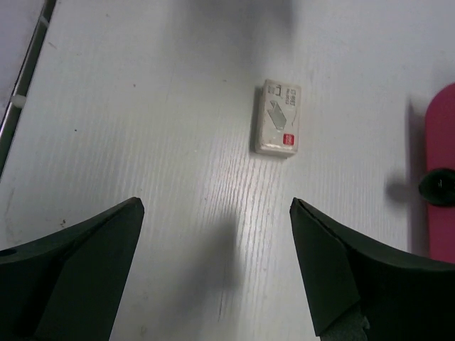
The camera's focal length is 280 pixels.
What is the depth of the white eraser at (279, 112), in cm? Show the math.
True span: about 5.7 cm
Opposite edges: (275, 155), (282, 83)
Apparent span = sqrt((282 - 275)^2 + (155 - 83)^2) = 72 px
Distance = focal length * true span / apparent span = 280 * 5.7 / 72 = 22.2 cm
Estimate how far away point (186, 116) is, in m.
0.210
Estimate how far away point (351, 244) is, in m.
0.087
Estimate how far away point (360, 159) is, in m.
0.237
